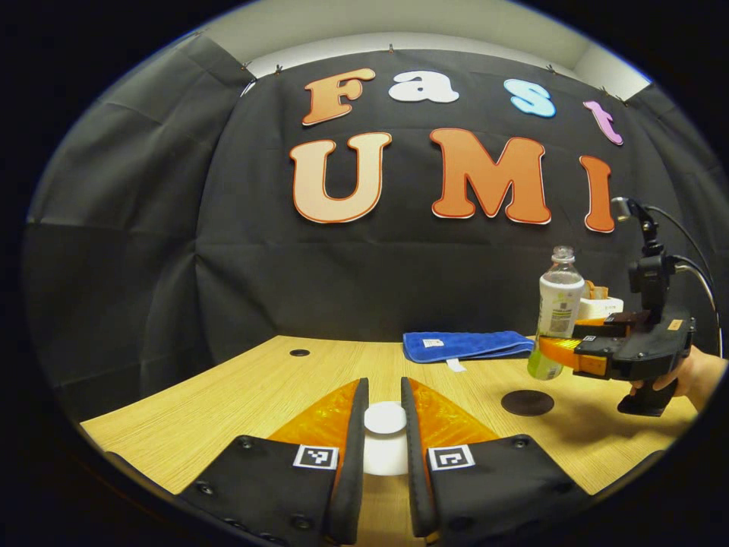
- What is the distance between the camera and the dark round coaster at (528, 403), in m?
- 0.299 m
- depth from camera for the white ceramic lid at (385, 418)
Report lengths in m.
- 0.097 m
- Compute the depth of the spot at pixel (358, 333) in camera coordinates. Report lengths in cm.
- 74.3 cm
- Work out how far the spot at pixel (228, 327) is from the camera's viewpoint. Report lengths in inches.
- 27.9 in
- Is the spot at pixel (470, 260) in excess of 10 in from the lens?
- yes
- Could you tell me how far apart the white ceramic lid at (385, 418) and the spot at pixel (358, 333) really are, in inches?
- 26.0 in
